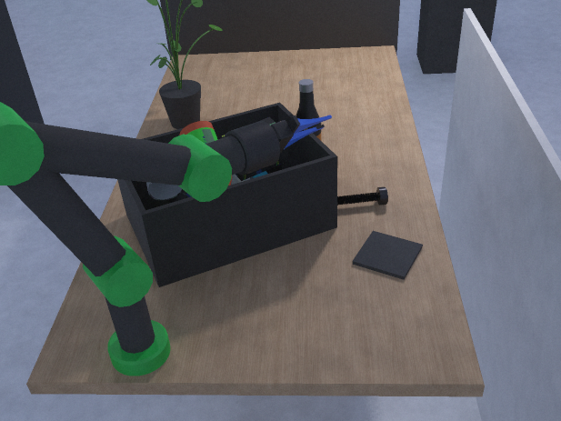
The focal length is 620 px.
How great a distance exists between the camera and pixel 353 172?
1.437 meters

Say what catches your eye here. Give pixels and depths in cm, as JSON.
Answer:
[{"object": "tile", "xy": [387, 255], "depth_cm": 118.6}, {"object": "bolt", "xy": [365, 197], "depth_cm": 131.4}]

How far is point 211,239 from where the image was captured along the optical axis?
1.151 meters

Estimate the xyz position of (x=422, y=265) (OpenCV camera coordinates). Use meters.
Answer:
(0.265, 0.104, 1.168)

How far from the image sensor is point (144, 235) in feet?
3.696

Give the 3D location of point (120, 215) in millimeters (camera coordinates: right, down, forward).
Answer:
(-350, 12, 1351)

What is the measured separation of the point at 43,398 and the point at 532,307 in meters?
1.480

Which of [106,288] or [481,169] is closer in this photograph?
[106,288]

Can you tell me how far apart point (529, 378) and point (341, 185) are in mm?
597

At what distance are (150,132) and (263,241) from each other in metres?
0.602

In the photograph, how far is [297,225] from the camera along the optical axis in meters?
1.225

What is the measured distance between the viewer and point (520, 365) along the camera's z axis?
4.735 ft

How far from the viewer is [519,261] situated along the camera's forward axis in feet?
4.730

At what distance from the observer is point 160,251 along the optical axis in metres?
1.116

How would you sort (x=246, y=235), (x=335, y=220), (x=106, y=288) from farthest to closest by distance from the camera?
(x=335, y=220) > (x=246, y=235) > (x=106, y=288)

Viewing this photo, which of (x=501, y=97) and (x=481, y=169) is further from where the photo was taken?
(x=481, y=169)

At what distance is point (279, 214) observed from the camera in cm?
118.9

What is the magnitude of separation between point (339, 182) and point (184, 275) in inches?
17.21
